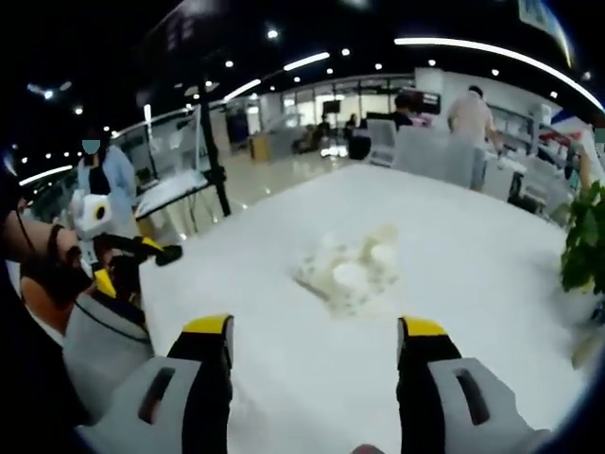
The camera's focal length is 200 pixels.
Q: In terms of distance from the camera, does the point at column 431, row 77 exceed the point at column 473, row 309? Answer in JSON.
A: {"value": true}
Q: Along the optical axis, what's the offset from the point at column 270, row 340 to the point at column 162, row 146, in metres? Answer in JSON.
A: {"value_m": 3.565}
Q: What is the distance between the camera and the point at column 338, row 343, in metres? Answer in JSON.
A: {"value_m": 0.264}
Q: Could you check which is nearer to the camera, the point at column 234, row 235 or the point at column 429, row 153? Answer in JSON.
A: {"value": "point at column 234, row 235"}
Q: Tell me how far it is between the point at column 234, row 235 and the point at column 338, row 343. (Unit: metres) Answer in JSON.
A: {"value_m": 0.423}
